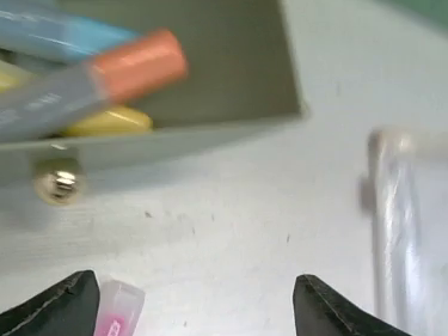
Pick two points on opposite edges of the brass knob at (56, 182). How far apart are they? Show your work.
True size ≈ 2.2 cm
Edges: (34, 185), (85, 179)
Size in pixels = √((85 − 34)² + (185 − 179)²) = 51 px
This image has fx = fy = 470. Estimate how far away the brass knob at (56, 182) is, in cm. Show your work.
Distance = focal length × true size ÷ size in pixels = 470 × 2.2 ÷ 51 = 20.3 cm
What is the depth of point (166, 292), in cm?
27.0
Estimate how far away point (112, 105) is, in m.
0.215
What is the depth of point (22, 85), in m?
0.203
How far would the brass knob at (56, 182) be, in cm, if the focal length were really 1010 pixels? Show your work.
Distance = focal length × true size ÷ size in pixels = 1010 × 2.2 ÷ 51 = 43.6 cm
